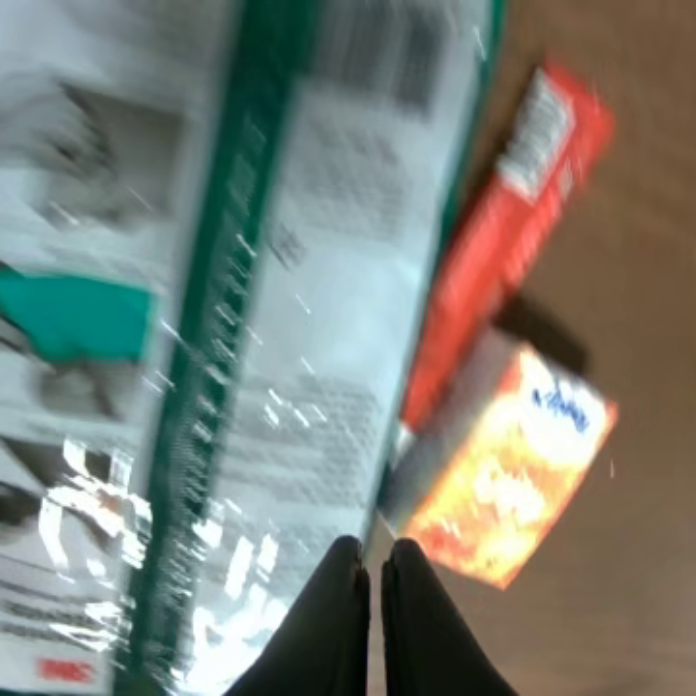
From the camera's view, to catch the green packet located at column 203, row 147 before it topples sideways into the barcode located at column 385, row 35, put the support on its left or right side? right
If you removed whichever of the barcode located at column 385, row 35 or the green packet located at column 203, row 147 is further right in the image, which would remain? the green packet
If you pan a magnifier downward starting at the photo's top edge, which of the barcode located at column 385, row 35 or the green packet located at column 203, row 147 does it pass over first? the barcode
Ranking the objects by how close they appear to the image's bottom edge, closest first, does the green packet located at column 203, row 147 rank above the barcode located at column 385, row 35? yes
